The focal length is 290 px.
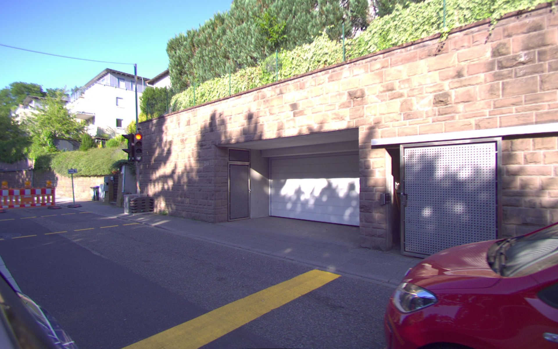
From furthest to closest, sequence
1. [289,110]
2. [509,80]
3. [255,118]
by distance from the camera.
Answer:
[255,118], [289,110], [509,80]

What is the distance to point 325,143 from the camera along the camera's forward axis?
29.3 ft

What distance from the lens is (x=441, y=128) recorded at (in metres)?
5.04

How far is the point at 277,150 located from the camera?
10.3 meters

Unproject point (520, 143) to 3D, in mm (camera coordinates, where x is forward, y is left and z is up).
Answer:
(4308, -3647, 437)

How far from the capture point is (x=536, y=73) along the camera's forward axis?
419 centimetres

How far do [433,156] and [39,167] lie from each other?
32.8 metres

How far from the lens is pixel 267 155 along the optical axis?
1061 centimetres

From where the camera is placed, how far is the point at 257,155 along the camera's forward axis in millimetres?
10738

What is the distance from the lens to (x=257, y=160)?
1072 cm

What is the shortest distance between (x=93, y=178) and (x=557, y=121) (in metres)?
22.6

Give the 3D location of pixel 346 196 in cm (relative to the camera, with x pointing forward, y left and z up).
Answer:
(886, -219, -68)

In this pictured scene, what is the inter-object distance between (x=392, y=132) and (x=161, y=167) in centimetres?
915

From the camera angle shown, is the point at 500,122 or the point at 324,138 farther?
the point at 324,138

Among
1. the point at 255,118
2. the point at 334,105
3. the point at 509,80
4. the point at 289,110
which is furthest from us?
the point at 255,118

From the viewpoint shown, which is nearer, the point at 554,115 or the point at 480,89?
the point at 554,115

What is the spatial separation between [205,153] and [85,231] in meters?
4.02

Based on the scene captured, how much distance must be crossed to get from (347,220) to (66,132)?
33505mm

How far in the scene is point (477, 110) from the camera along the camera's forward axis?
469 centimetres

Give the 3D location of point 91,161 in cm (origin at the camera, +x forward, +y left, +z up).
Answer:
(1903, 1199, 75)

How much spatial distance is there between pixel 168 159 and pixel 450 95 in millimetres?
9556

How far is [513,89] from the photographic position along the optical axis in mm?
4384

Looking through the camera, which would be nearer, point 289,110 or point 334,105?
point 334,105
